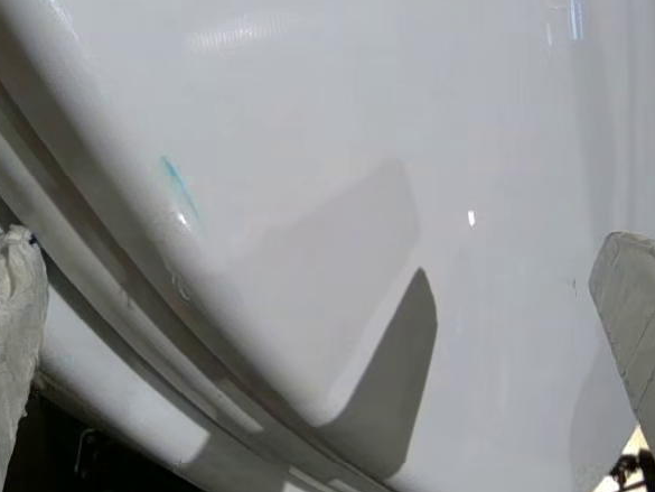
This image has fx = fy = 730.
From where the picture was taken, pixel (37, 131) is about 101 millimeters away.
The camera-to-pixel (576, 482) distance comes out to 228 millimeters.
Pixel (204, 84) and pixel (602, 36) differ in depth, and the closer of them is pixel (204, 84).
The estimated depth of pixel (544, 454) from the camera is 210 millimeters.
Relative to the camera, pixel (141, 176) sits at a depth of 101 millimeters.
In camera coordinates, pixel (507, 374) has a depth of 192 millimeters.
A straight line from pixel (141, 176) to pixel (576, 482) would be 183 millimeters long.
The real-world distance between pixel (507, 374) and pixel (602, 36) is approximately 111 millimeters.
